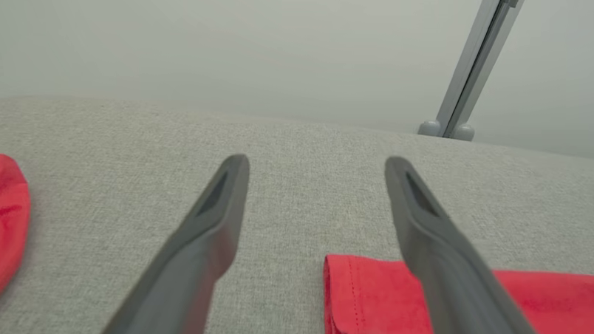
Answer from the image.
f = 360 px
* **nearest to cam (point x=270, y=43|point x=12, y=139):** Point x=12, y=139.
* **closer to viewer point x=403, y=137 vs point x=406, y=119:** Point x=403, y=137.
* **front-most of point x=374, y=212, point x=553, y=170:** Point x=374, y=212.
* **point x=129, y=169 z distance from camera:** 28.6 centimeters.
* **d(point x=553, y=170, point x=270, y=43):** 46.0 centimeters.
